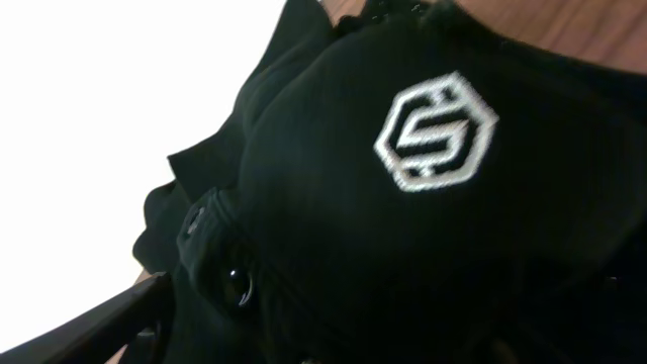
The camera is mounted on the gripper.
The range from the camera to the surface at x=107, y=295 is 48cm.
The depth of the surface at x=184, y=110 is 39cm.
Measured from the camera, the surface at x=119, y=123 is 36cm away.
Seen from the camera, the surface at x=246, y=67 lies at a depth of 40cm.
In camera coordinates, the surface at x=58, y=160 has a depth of 35cm.
